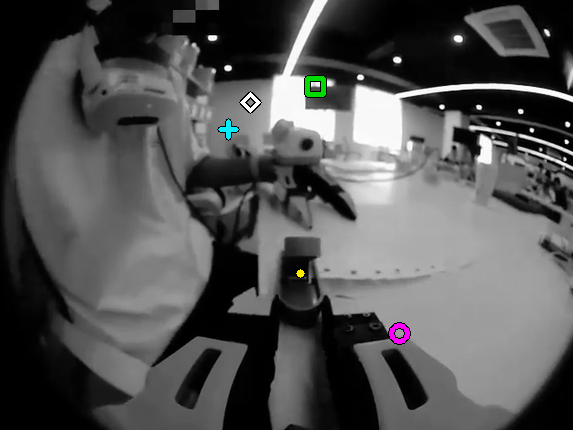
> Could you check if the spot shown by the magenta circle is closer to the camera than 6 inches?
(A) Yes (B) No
A
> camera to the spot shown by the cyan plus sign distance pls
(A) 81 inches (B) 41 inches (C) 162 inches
C
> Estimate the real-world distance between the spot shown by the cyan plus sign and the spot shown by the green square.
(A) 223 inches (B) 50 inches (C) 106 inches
C
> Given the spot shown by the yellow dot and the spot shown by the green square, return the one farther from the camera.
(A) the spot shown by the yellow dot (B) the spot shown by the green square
B
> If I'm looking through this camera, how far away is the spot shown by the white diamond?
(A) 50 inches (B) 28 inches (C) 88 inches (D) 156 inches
D
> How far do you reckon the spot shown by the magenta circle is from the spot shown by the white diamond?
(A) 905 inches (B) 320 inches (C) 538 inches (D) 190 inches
D
